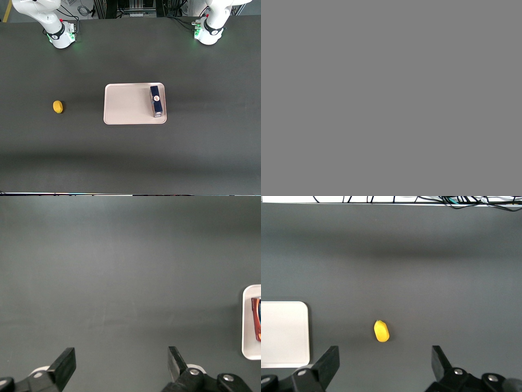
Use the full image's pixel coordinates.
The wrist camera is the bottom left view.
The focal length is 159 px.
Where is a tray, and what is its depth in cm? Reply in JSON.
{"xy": [247, 318], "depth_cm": 54.1}
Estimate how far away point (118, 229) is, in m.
0.530
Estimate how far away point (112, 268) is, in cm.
54.8
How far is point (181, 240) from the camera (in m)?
0.523
